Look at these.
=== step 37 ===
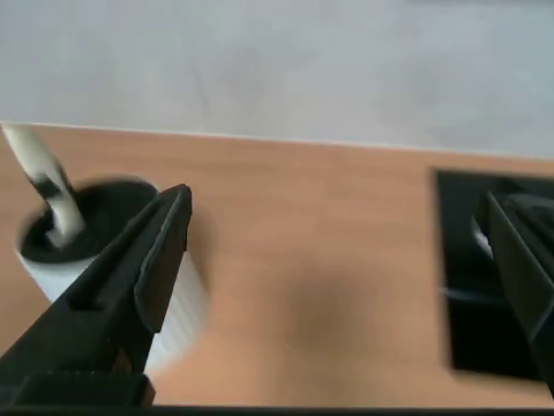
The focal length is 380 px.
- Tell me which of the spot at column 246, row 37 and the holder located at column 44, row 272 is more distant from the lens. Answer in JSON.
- {"estimate": "spot at column 246, row 37"}
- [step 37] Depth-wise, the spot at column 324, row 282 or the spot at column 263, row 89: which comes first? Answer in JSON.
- {"estimate": "spot at column 324, row 282"}
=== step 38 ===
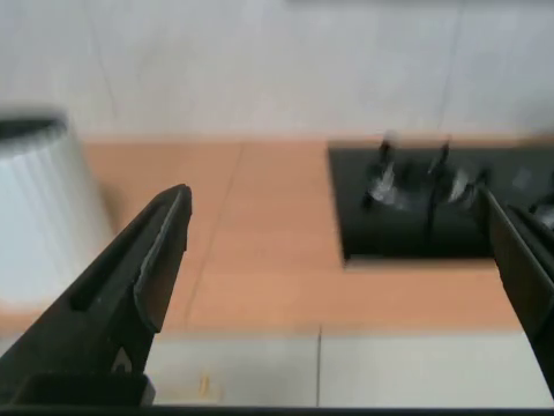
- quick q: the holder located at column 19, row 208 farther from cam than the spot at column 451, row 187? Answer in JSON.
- {"estimate": false}
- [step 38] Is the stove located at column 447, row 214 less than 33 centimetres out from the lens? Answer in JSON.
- {"estimate": false}
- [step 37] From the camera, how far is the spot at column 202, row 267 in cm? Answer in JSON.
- {"estimate_cm": 63}
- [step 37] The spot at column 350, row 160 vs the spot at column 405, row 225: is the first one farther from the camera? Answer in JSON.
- {"estimate": true}
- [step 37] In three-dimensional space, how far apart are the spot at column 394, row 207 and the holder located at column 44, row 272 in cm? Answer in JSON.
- {"estimate_cm": 55}
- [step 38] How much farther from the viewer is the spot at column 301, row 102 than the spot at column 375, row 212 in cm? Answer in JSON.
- {"estimate_cm": 29}
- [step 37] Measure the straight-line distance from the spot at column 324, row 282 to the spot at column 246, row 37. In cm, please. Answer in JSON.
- {"estimate_cm": 49}
